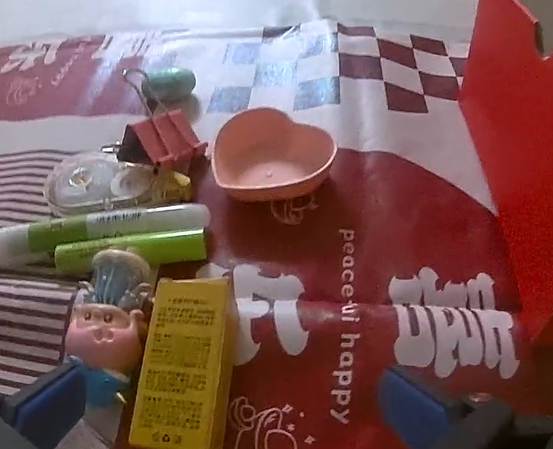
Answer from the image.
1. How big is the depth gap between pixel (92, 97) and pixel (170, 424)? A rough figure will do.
About 186 millimetres.
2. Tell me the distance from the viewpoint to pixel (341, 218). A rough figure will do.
About 264 millimetres.
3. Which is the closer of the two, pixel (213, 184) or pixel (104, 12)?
Pixel (213, 184).
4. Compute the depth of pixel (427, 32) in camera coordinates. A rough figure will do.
About 412 millimetres.
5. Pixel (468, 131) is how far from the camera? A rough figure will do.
About 321 millimetres.
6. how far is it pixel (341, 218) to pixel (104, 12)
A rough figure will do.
About 359 millimetres.
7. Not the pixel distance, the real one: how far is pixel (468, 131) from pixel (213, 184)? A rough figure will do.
About 179 millimetres.
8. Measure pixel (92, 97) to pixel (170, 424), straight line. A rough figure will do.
About 274 millimetres.
